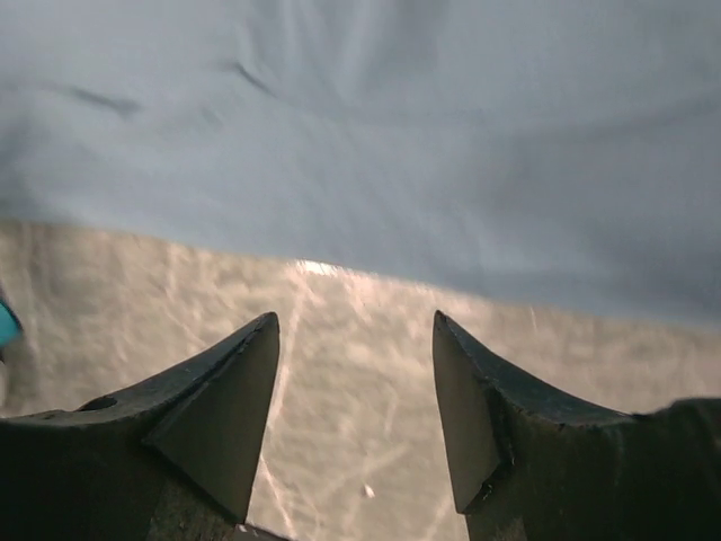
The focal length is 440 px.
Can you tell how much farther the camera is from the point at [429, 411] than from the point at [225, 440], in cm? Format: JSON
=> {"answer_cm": 15.4}
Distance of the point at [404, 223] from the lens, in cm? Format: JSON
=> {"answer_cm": 22.2}
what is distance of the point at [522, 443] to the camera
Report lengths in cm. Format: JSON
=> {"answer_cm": 5.9}
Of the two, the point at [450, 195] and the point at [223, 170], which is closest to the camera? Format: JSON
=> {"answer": "point at [450, 195]"}
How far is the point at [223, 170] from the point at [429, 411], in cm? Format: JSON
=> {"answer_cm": 18.5}
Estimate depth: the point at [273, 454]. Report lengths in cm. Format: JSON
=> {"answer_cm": 32.2}
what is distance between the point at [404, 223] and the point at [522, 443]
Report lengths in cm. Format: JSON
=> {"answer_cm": 16.9}
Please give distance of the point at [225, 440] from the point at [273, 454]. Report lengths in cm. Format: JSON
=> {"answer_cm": 25.1}
